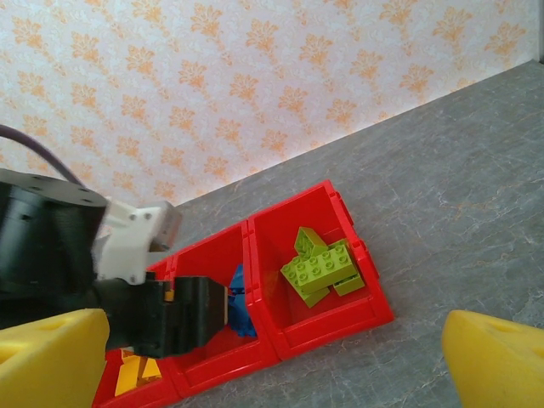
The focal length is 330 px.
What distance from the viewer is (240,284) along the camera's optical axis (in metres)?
0.428

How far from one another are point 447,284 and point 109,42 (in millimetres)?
633

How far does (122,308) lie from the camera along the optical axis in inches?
9.83

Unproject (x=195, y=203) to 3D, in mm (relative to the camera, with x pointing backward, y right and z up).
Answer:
(-723, -173, -5)

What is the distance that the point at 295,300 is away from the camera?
1.340ft

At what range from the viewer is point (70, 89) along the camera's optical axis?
0.627m

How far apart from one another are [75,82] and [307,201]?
0.510 m

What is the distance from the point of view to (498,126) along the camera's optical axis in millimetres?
462

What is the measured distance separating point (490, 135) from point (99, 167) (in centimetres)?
74.3

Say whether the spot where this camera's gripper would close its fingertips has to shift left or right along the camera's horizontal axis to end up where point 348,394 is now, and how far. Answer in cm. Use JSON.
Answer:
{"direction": "right", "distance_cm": 6.7}

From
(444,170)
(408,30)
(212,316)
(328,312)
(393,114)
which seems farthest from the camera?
(393,114)

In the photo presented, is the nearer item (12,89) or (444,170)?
(444,170)

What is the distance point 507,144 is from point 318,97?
0.315 meters

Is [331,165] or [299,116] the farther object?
[299,116]

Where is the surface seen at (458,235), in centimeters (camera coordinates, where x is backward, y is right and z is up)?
(-37.1, 20.5, -3.9)

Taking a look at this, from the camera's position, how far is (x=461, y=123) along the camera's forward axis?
0.503 metres

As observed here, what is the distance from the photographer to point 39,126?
678 millimetres

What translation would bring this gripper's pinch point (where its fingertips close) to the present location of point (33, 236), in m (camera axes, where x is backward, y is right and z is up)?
(-0.090, -0.135, 0.016)

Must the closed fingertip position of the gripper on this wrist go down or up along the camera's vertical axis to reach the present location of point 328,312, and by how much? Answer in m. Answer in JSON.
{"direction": "down", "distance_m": 0.072}

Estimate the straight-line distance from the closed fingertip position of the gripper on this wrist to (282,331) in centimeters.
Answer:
25.5

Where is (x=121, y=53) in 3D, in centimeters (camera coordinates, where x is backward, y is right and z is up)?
(-58.3, -27.3, 26.1)

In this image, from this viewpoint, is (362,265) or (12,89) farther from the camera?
(12,89)

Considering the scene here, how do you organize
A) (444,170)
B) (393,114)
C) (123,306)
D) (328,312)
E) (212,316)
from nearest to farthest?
(123,306)
(212,316)
(328,312)
(444,170)
(393,114)

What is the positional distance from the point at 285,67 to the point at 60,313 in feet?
1.668

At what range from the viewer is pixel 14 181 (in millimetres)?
187

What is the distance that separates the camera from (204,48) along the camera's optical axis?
0.571 meters

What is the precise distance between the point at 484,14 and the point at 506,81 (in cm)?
11.2
